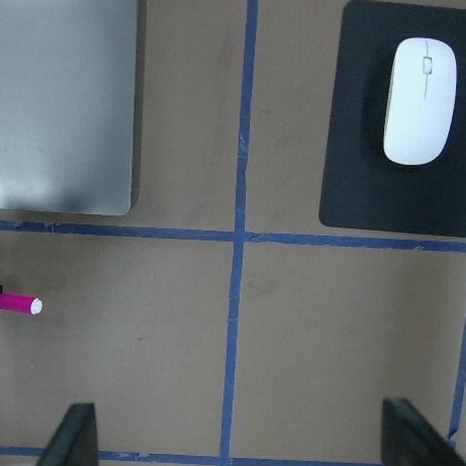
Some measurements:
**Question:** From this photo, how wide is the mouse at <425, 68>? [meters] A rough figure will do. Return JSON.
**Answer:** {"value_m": 0.06}

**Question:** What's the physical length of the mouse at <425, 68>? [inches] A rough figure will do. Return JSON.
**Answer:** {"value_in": 4}

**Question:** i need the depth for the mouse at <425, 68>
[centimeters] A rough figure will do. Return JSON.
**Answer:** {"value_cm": 42}

